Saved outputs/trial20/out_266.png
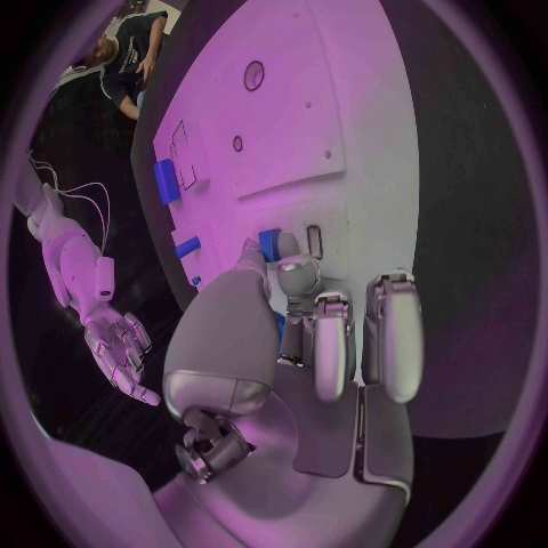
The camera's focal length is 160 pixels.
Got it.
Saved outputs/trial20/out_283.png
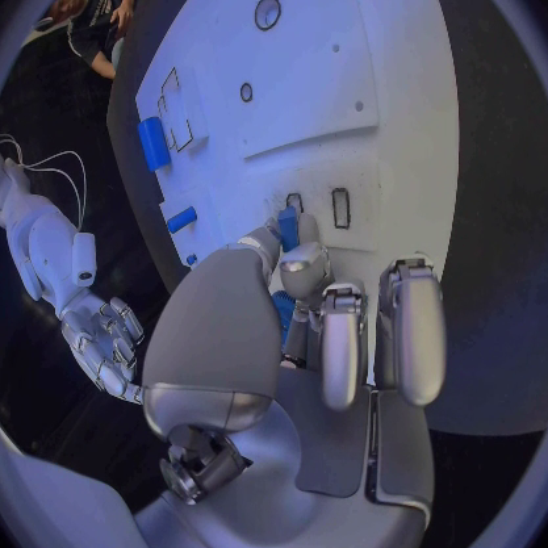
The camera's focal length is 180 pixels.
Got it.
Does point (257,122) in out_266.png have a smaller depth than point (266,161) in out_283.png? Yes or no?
yes
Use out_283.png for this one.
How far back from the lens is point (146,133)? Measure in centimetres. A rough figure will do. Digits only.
18
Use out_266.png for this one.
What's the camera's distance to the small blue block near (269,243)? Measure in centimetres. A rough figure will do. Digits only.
13
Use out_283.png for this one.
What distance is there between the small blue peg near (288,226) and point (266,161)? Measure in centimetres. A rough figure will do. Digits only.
5
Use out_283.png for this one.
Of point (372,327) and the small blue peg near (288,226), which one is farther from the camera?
point (372,327)
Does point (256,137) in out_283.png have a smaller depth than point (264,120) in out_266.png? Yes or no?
no
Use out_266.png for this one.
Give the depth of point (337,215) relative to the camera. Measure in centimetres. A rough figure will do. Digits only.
10
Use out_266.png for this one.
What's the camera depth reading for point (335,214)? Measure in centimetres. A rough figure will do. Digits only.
10
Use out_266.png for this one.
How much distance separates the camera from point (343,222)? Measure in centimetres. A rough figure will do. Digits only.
10
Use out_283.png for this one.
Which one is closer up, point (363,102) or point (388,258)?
point (363,102)
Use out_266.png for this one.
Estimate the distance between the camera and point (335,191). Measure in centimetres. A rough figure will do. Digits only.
10
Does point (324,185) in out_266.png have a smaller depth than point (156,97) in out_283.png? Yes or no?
yes
